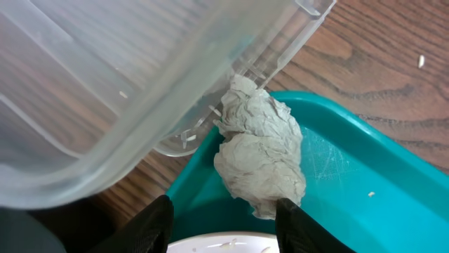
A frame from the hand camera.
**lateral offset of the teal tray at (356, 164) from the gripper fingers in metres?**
0.074 right

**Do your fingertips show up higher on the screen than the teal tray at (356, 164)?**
no

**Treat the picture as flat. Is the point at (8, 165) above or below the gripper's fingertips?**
above

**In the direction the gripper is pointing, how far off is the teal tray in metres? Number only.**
0.035

